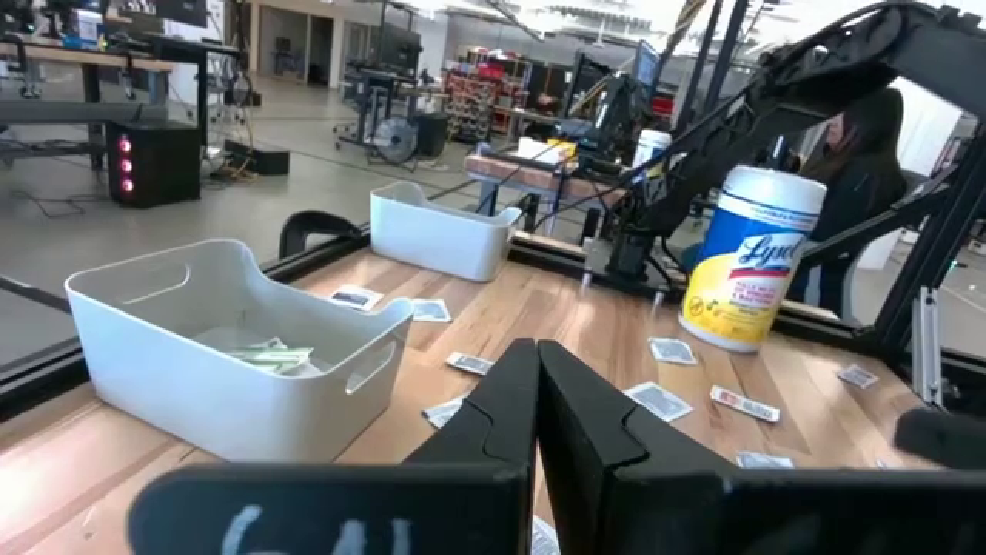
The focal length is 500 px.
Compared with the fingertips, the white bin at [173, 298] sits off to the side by 26.3 cm to the left.
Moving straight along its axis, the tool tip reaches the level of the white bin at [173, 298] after 26.2 cm.
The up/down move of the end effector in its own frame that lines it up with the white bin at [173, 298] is 8.7 cm down.
